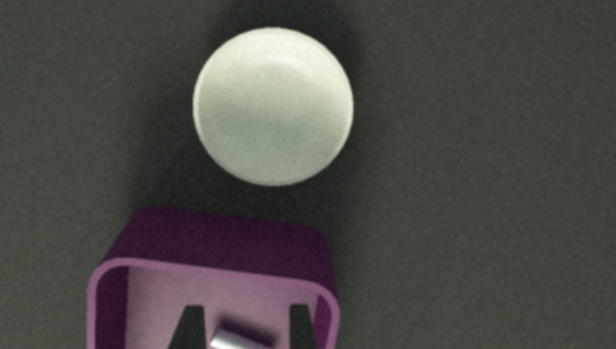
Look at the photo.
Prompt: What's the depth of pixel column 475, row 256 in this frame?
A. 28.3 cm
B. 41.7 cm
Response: B.

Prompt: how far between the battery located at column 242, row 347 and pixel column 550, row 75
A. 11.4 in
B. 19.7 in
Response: A.

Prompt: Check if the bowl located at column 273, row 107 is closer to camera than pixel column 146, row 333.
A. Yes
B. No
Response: A.

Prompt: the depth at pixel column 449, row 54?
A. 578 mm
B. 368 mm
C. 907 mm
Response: B.

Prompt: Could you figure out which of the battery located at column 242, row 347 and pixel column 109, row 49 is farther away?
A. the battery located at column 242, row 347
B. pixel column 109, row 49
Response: A.

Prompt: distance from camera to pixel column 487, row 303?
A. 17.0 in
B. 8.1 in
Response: A.

